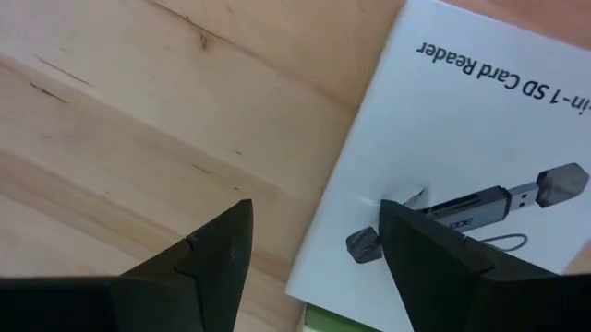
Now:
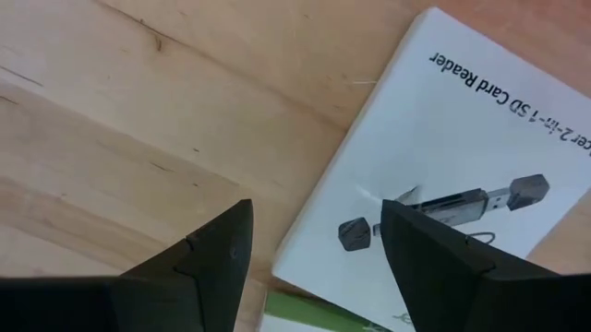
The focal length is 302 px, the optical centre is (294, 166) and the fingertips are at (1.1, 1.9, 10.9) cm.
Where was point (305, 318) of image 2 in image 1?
out of view
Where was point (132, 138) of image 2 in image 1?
[174, 139]
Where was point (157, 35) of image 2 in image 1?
[202, 32]
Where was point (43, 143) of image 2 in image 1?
[90, 141]
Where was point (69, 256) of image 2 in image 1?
[118, 255]
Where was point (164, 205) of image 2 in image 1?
[204, 208]
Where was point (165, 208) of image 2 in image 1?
[204, 211]
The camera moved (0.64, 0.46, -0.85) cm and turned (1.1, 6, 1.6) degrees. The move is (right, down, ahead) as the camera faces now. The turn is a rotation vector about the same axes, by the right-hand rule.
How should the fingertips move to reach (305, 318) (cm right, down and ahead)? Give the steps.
Match in image 1: out of view, so can't triangulate
Estimated depth ≈ 14.3 cm
Right of the camera = (x - centre x) * depth / focal length = (305 - 294) * 14.3 / 302 = 0.5 cm
Down from the camera = (y - centre y) * depth / focal length = (318 - 166) * 14.3 / 302 = 7.2 cm
Offset = (right, down, depth) - fingertips = (0.5, 7.2, 14.3) - (1.1, 1.9, 10.9) = (-0.6, 5.3, 3.4) cm
If I closed now, would that point be between the fingertips? no
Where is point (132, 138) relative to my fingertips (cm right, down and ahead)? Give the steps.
Match in image 1: (174, 139)
Lens distortion: small
Without the rotation = (174, 139) rotated by (-1.1, -6, -1.6) degrees = (135, 148)
Parallax in y = 148 - 138 = 10 px
Pixels from centre = 148 - 166 = -18 px
Depth = (focal length * move down - pixels from centre * move ahead) / parallax = (302 * 0.46 - (-18) * (-0.85)) / 10 = (138.92 - 15.3) / 10 = 123.62 / 10 = 12.4 cm
Right of the camera = (x - centre x) * depth / focal length = (132 - 294) * 12.4 / 302 = -6.7 cm
Down from the camera = (y - centre y) * depth / focal length = (138 - 166) * 12.4 / 302 = -1.1 cm
Offset = (right, down, depth) - fingertips = (-6.7, -1.1, 12.4) - (1.1, 1.9, 10.9) = (-7.8, -3.0, 1.5) cm
If I closed now, would that point be between the fingertips? no
